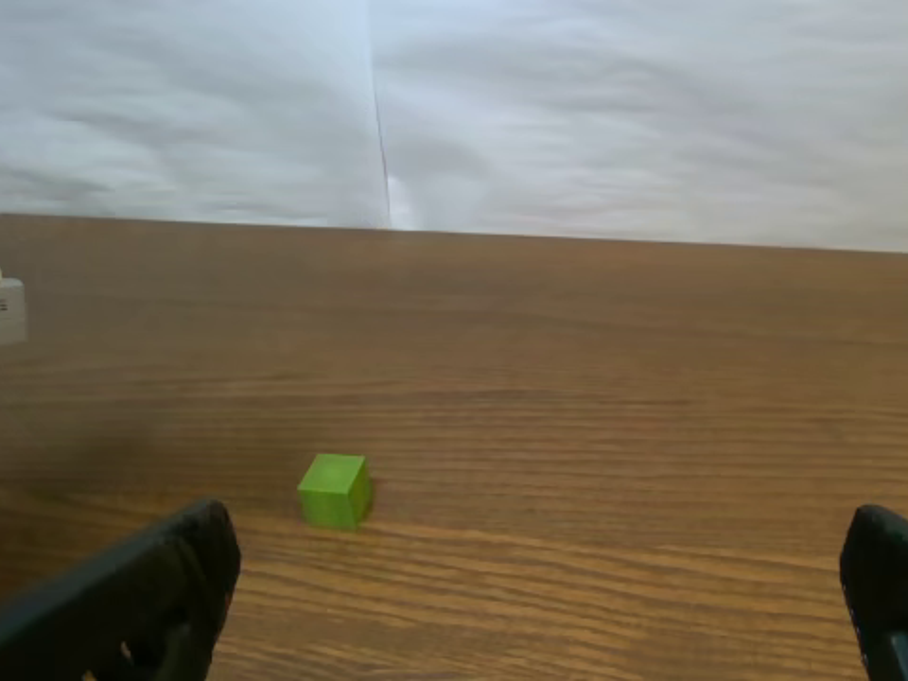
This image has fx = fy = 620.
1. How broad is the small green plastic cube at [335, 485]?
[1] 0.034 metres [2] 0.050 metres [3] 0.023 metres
[1]
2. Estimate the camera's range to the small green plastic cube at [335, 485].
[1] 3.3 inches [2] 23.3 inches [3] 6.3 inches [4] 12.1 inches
[4]
